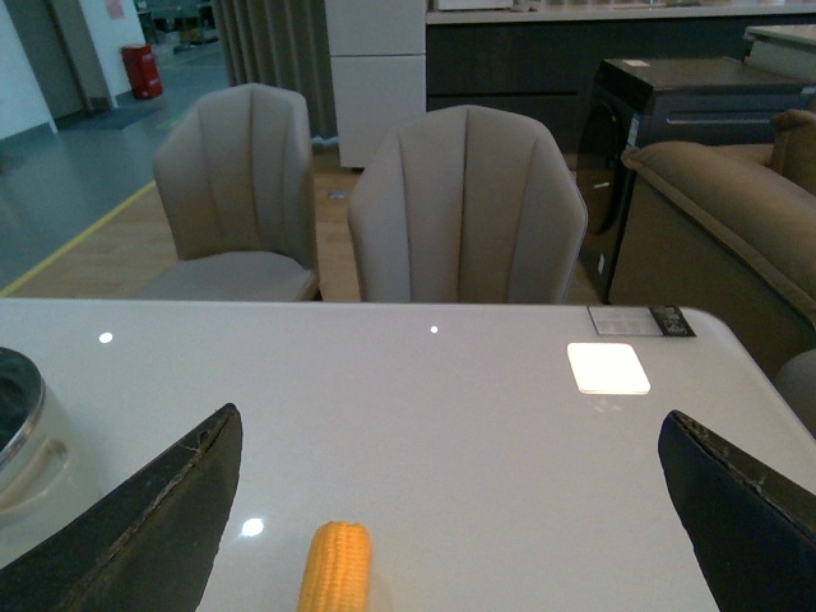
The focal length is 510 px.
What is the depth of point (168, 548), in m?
0.07
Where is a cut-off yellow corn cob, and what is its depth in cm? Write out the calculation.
Position in the image: (338, 564)
Edge pixels: (306, 565), (369, 571)
Span in the image = √((369 − 306)² + (571 − 565)²) = 63 px
Actual span ≈ 4.6 cm
Distance = focal length × actual span / span in the image = 510 × 4.6 / 63 = 37.2 cm
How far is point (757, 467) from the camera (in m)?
0.08
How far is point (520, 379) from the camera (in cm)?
64.5
